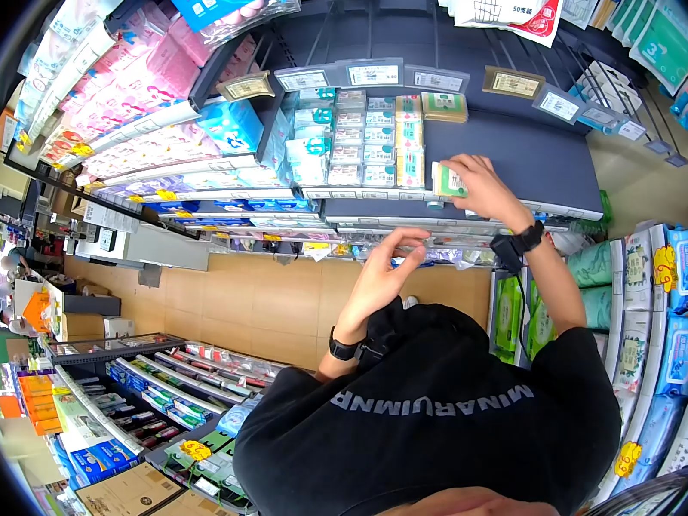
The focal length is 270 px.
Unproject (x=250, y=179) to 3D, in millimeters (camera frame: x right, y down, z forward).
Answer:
(-243, -200, 635)

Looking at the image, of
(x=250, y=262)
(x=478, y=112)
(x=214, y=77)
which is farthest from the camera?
(x=250, y=262)

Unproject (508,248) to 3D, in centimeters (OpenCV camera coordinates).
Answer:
(27.7, -1.6, 38.8)

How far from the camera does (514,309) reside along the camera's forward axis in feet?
3.695

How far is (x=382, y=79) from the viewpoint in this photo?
0.899ft

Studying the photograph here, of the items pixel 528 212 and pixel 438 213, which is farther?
pixel 438 213

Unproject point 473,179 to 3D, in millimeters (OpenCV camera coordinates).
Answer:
(218, -134, 398)

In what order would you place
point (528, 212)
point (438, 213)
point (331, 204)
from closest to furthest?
1. point (528, 212)
2. point (438, 213)
3. point (331, 204)

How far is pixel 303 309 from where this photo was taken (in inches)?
69.04

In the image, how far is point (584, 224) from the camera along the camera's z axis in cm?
80.0

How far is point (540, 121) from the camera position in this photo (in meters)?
0.553

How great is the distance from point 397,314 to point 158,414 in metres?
1.078

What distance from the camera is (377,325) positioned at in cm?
61.8

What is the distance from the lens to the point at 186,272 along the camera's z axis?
71.92 inches

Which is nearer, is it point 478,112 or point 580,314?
point 580,314

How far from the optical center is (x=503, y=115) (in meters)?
0.571

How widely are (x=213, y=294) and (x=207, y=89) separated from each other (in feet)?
5.822

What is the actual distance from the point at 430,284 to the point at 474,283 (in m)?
0.295

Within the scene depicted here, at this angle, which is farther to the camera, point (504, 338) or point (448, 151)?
point (504, 338)

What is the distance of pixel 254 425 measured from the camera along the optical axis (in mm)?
265

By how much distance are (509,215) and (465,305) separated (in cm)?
132.6

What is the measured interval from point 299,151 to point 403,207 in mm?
383

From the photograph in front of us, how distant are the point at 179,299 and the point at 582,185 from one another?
2560 mm
